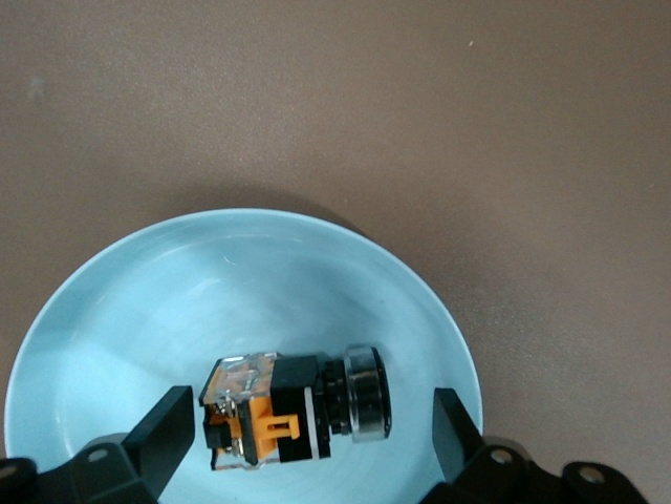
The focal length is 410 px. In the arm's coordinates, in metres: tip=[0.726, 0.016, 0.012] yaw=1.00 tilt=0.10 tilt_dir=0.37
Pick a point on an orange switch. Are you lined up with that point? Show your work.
Orange switch: pixel (296, 407)
Where the gripper would land: (313, 410)
Offset right in the picture: about -0.006 m
Offset up in the picture: about 0.013 m
Picture right, in the arm's axes = (cos(yaw), sin(yaw)) = (cos(1.00), sin(1.00)) = (0.540, 0.841)
Picture up, in the arm's axes = (-sin(yaw), cos(yaw)) = (-0.841, 0.540)
Move = offset right * picture right + offset up * picture up = -0.006 * (0.540, 0.841) + 0.013 * (-0.841, 0.540) = (-0.014, 0.002) m
Goal = tip + move = (0.726, 0.016) + (-0.014, 0.002) = (0.712, 0.018) m
Distance to move = sqrt((-0.014)^2 + 0.002^2) = 0.014 m
Lined up (within 0.02 m)? 0.014 < 0.02, so yes
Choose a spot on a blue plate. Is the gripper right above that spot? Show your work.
Blue plate: pixel (126, 315)
Where the gripper would land: (313, 410)
Offset right in the picture: about -0.074 m
Offset up in the picture: about 0.040 m
Picture right, in the arm's axes = (cos(yaw), sin(yaw)) = (cos(1.00), sin(1.00)) = (0.540, 0.841)
Picture up, in the arm's axes = (-sin(yaw), cos(yaw)) = (-0.841, 0.540)
Move = offset right * picture right + offset up * picture up = -0.074 * (0.540, 0.841) + 0.040 * (-0.841, 0.540) = (-0.074, -0.041) m
Goal = tip + move = (0.726, 0.016) + (-0.074, -0.041) = (0.652, -0.025) m
Distance to move = sqrt((-0.074)^2 + (-0.041)^2) = 0.085 m
Lined up (within 0.02 m)? 0.085 >= 0.02, so no
